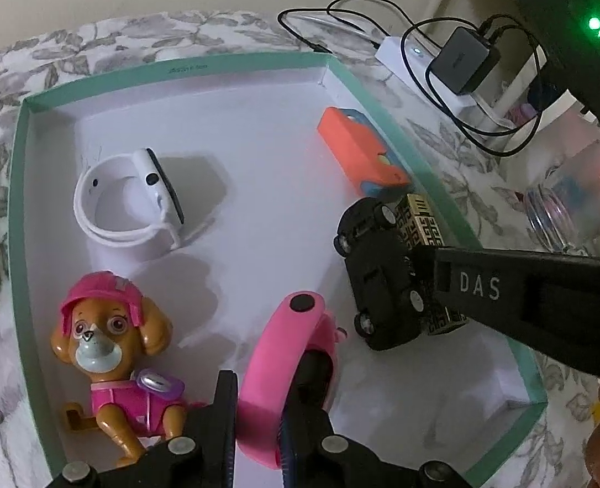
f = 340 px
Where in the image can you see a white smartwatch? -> (131, 201)
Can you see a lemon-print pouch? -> No
